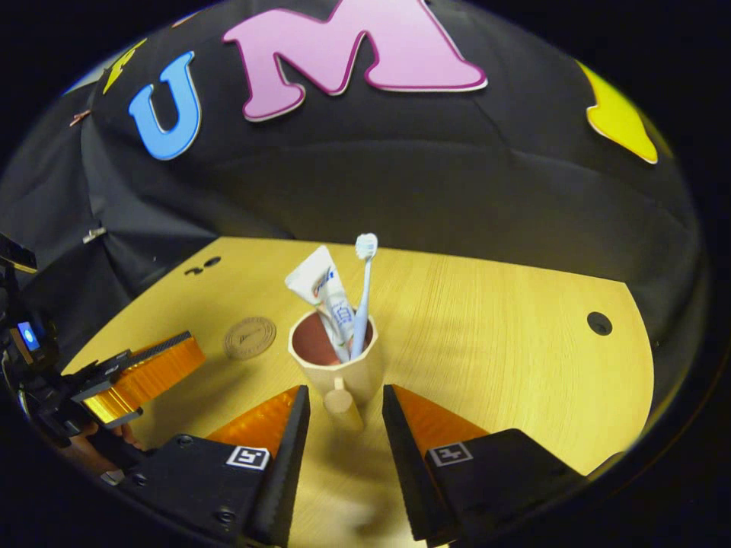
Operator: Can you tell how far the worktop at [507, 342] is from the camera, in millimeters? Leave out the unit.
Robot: 251
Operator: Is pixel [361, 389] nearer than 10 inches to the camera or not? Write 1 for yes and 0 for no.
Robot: 1
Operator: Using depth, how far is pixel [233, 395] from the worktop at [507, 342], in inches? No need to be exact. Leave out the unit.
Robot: 14
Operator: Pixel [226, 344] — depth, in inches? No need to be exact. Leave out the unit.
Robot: 12
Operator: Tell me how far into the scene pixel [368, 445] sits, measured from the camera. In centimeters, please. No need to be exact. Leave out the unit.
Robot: 17
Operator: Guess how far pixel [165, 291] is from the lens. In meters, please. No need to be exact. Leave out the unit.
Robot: 0.48
